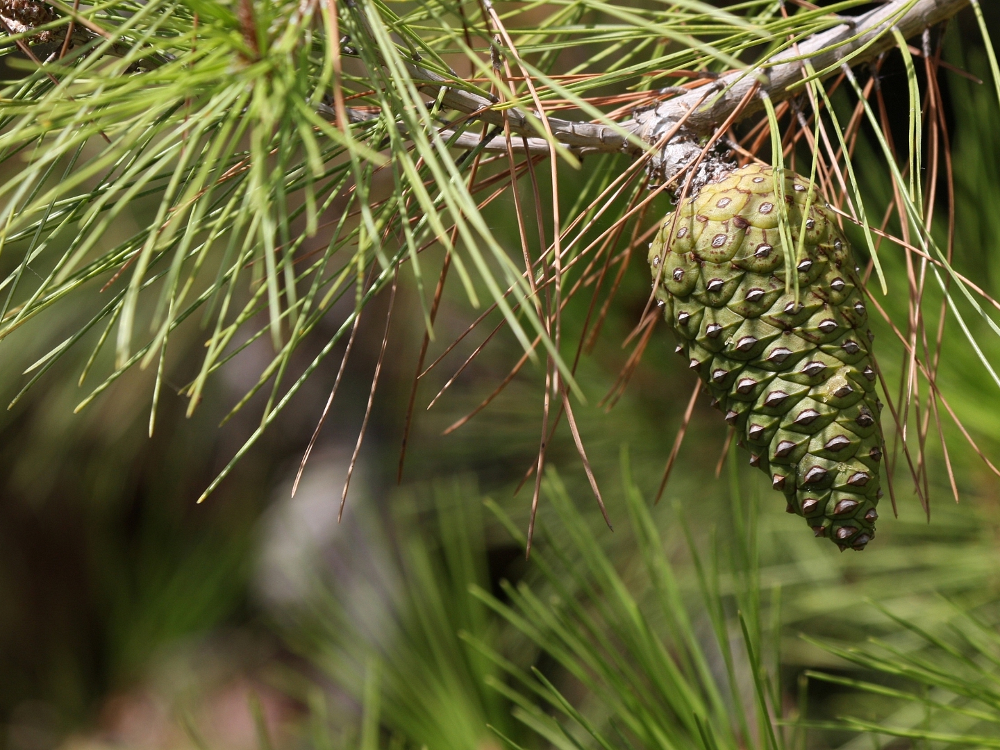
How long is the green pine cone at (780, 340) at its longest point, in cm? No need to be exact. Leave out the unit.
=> 9
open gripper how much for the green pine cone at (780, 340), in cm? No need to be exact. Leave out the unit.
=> 4
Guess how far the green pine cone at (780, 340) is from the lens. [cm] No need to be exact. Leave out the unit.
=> 25
